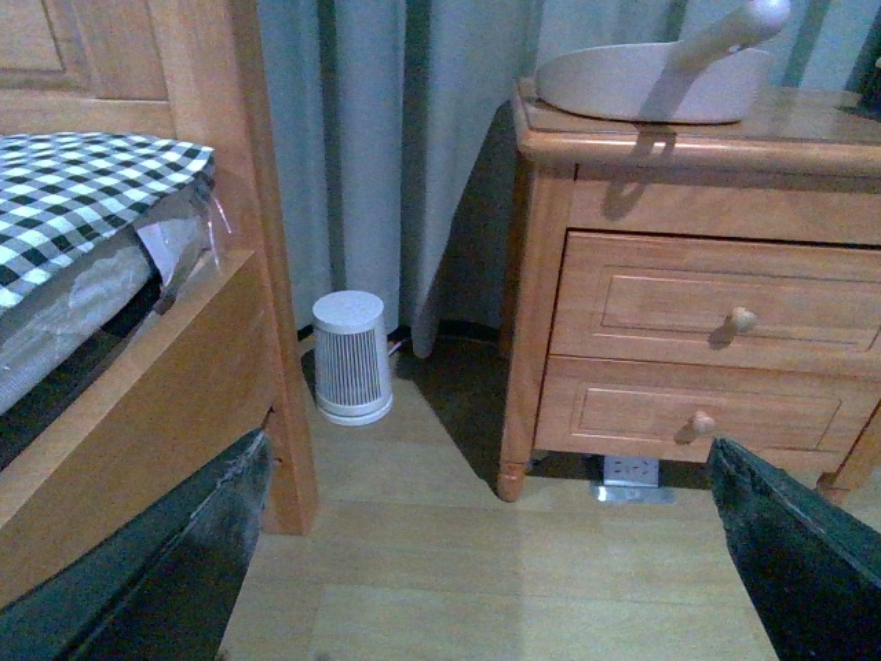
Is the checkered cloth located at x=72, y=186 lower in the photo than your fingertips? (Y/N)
N
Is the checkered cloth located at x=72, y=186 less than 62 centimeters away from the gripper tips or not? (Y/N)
Y
